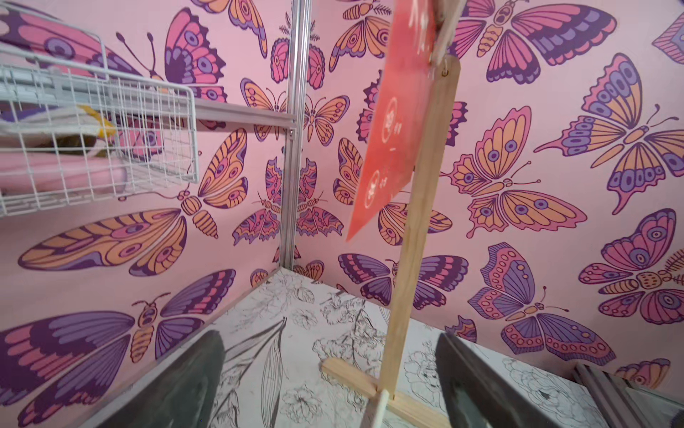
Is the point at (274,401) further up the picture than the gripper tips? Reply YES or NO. NO
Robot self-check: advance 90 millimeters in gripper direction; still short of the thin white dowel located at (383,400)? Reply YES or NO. YES
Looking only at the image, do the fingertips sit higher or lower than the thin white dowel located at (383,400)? higher
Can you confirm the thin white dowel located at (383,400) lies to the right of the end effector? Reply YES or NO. YES
